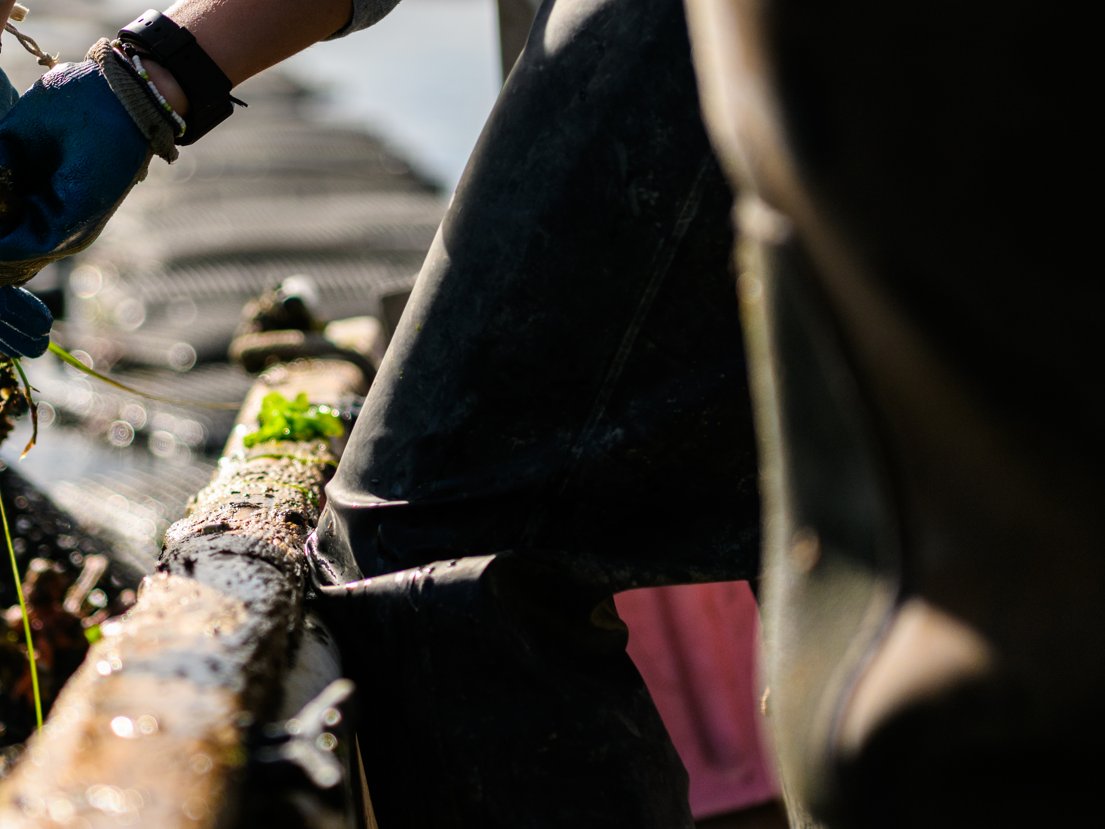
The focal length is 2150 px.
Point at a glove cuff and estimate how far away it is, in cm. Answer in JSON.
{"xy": [137, 100], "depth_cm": 106.3}
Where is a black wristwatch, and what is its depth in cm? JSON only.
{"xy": [185, 71], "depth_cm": 106.6}
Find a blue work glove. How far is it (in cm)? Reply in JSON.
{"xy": [53, 192], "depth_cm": 107.0}
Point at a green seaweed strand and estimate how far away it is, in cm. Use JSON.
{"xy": [10, 545], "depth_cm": 124.1}
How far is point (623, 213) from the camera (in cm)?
101.0
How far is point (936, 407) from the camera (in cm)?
76.1
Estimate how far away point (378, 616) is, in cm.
104.0
